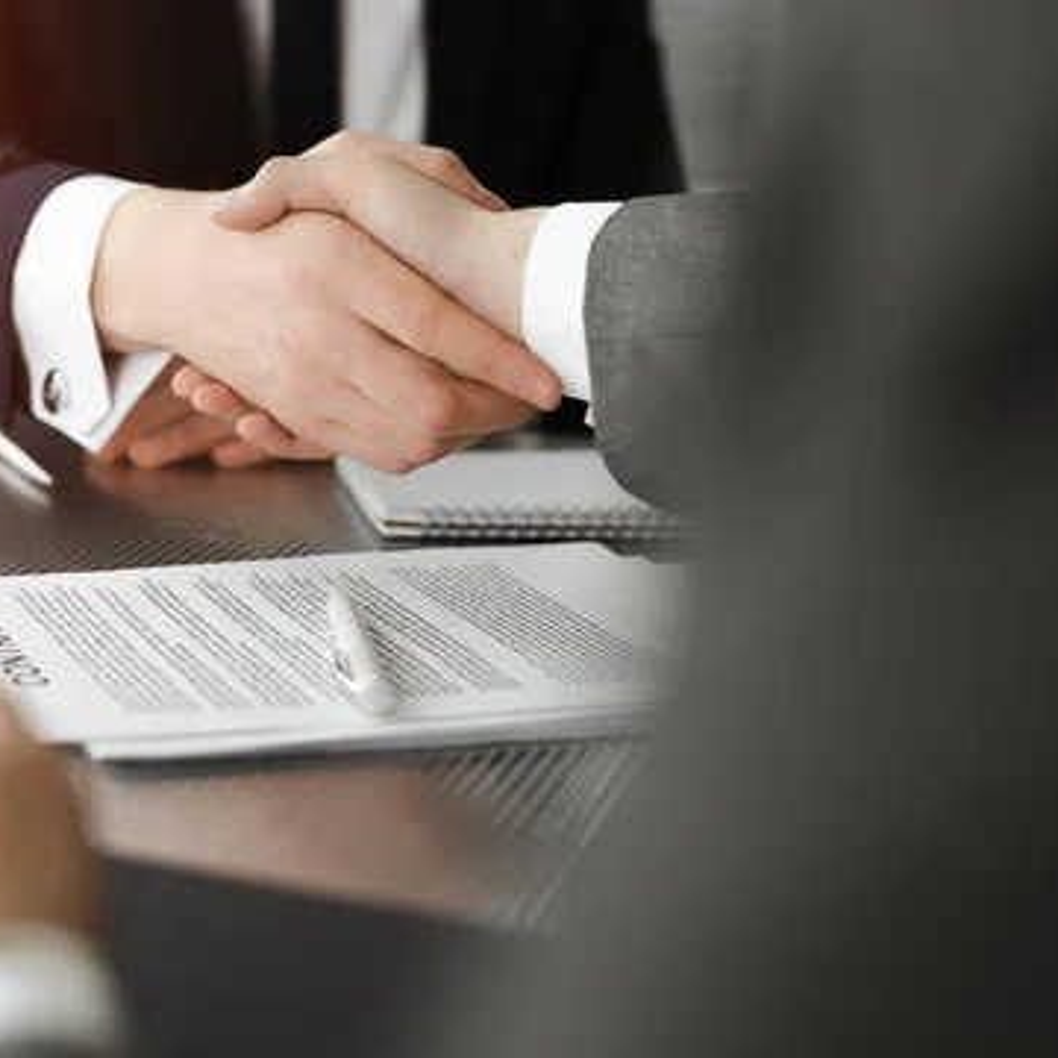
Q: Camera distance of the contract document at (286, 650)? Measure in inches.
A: 45.5 in
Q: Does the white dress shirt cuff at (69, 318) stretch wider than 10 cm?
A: No
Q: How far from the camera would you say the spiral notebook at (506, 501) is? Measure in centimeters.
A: 140.7 cm
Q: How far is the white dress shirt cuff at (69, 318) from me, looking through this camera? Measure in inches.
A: 59.8 in
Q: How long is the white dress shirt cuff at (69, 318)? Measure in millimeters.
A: 123 mm
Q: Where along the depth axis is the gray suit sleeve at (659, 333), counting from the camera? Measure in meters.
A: 1.273 m
